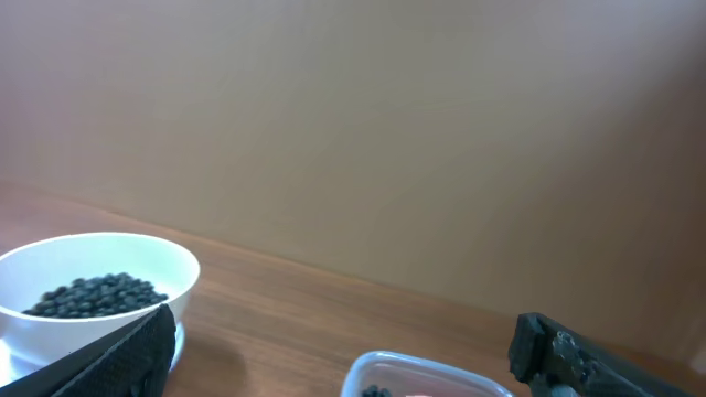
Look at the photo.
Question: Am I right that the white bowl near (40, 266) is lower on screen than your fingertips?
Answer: No.

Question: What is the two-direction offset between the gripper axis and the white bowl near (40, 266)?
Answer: The in-plane displacement from the gripper axis to the white bowl near (40, 266) amounts to 307mm left and 136mm down.

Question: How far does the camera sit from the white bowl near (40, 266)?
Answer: It's 350mm away.

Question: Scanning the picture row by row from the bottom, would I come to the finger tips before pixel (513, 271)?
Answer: Yes.

